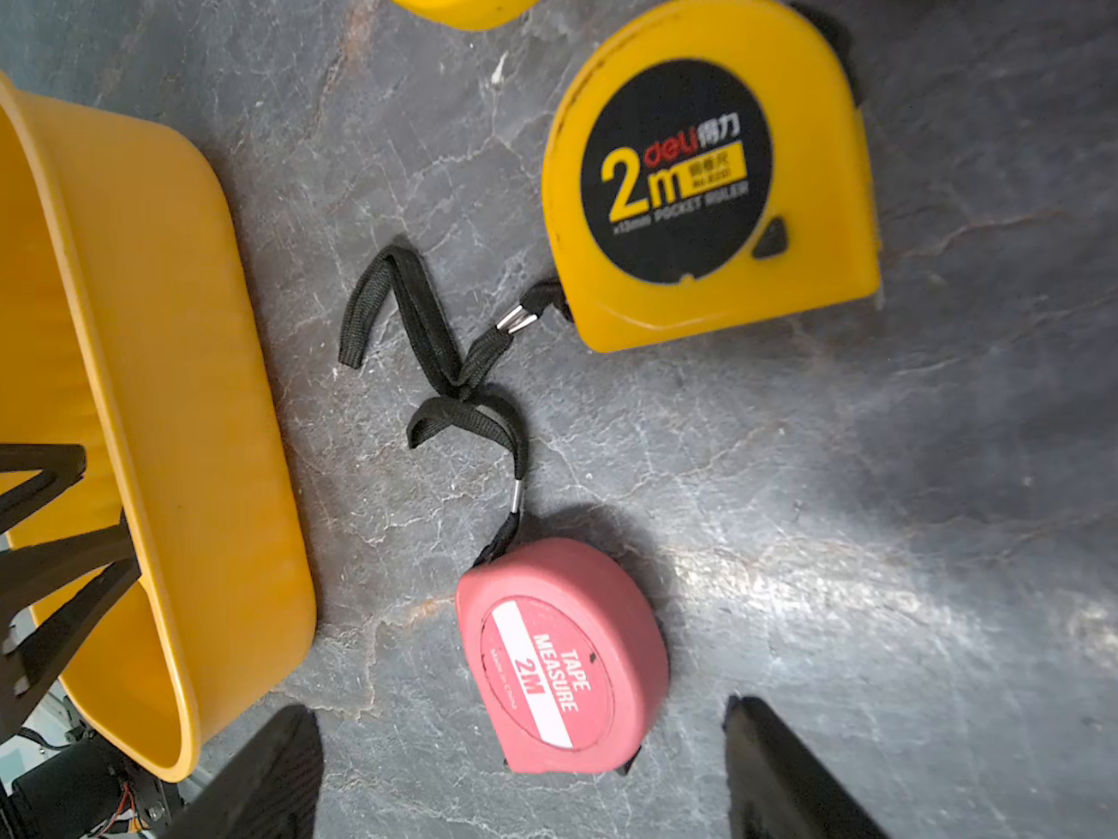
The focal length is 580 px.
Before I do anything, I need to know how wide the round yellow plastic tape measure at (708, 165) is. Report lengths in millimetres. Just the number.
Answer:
56
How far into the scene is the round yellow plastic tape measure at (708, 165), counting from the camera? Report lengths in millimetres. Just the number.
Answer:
100
